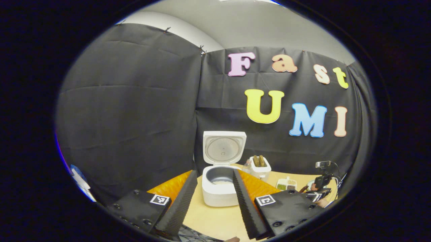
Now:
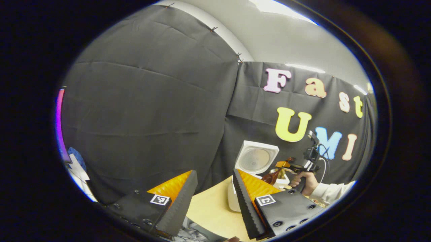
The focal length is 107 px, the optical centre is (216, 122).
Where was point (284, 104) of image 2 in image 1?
[251, 86]
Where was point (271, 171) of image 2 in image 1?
[249, 159]
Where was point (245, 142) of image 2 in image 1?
[205, 132]
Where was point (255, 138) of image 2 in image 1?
[228, 125]
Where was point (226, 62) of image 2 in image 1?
[186, 57]
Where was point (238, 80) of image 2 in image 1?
[203, 71]
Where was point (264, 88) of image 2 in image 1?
[229, 74]
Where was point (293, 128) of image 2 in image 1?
[266, 109]
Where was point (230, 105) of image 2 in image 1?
[198, 97]
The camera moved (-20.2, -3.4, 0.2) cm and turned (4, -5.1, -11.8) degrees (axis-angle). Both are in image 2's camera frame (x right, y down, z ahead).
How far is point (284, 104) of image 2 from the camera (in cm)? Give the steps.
Match in image 1: (251, 86)
Lens distortion: too large to triangulate
Estimated depth ≈ 93.3 cm
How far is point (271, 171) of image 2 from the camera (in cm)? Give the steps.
Match in image 1: (249, 159)
Lens distortion: too large to triangulate
Estimated depth ≈ 74.0 cm
